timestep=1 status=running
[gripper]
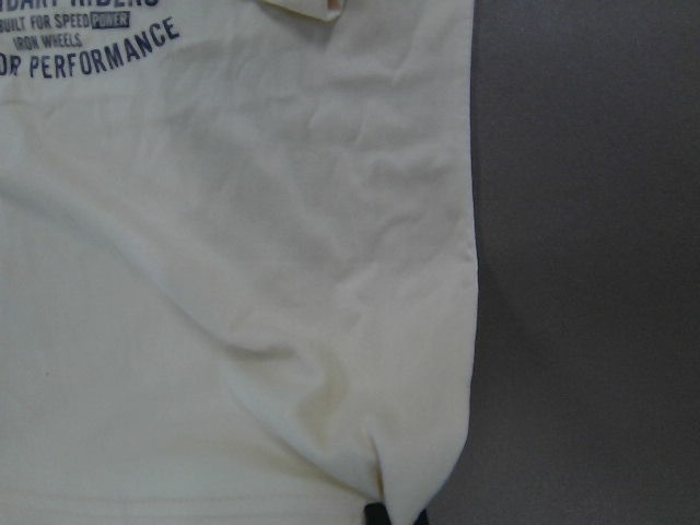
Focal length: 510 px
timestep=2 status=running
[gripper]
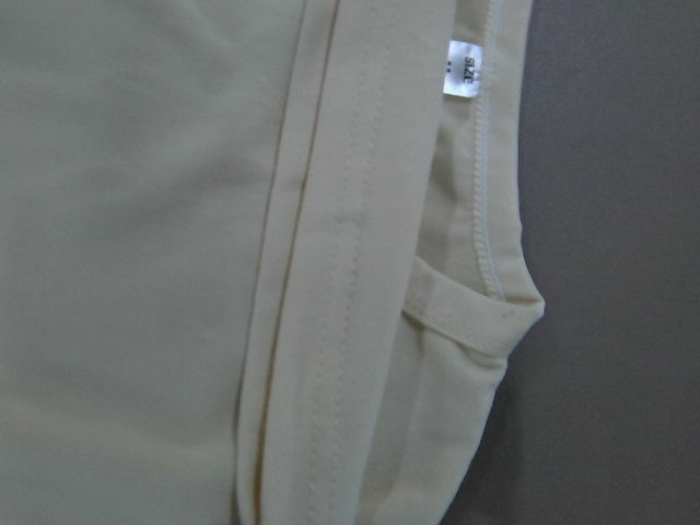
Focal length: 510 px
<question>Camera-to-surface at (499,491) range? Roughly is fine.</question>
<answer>16 cm</answer>
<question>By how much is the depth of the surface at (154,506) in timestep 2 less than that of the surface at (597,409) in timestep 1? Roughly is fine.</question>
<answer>7 cm</answer>
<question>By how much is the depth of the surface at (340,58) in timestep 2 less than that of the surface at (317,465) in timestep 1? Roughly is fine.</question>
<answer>5 cm</answer>
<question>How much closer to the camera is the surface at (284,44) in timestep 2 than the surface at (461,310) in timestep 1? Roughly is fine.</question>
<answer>5 cm</answer>
